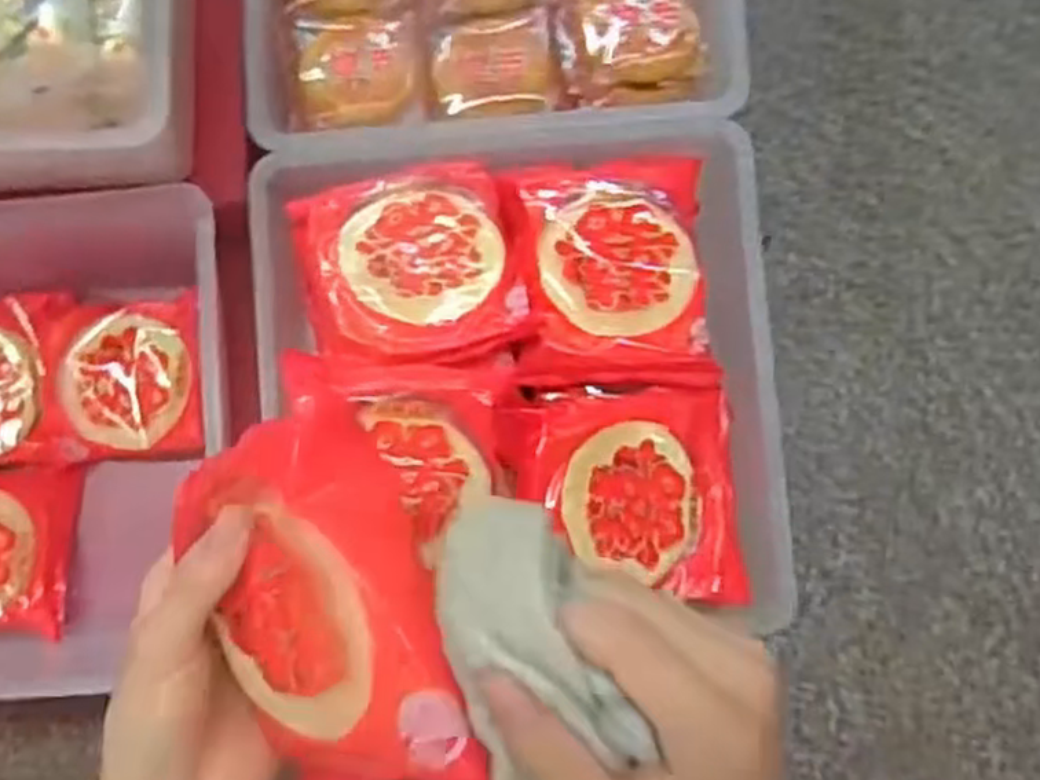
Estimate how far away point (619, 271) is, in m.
0.579
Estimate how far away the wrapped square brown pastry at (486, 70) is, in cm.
63.3
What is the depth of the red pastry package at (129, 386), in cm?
70.6
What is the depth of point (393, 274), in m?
0.558
